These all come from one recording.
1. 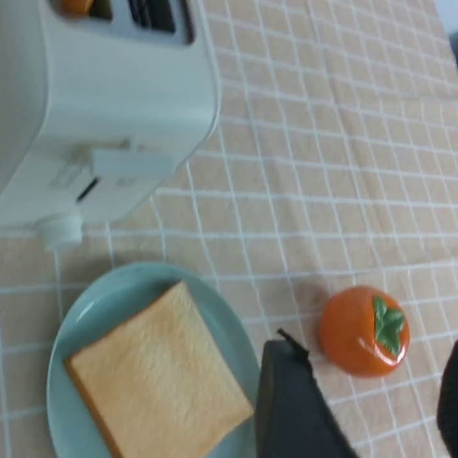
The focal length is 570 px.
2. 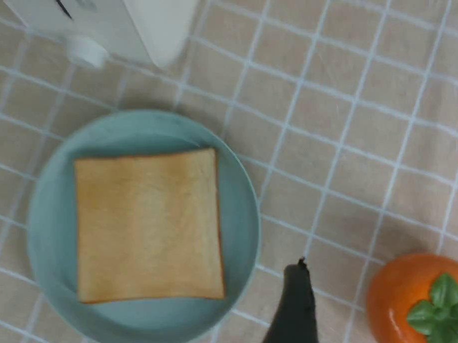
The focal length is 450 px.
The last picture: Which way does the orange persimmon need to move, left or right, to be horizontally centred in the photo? left
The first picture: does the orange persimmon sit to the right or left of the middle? right
